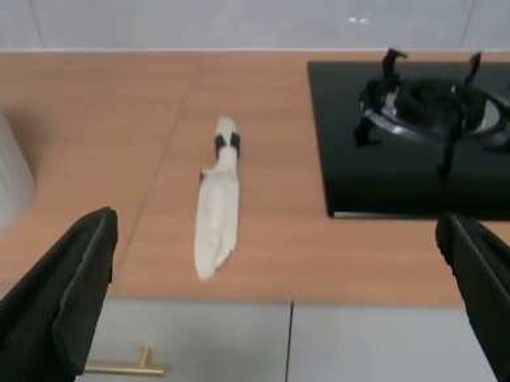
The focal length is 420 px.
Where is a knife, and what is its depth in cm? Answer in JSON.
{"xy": [219, 207], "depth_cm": 40.6}
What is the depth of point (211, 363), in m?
0.482
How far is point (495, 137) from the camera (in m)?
0.497
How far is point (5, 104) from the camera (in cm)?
60.1
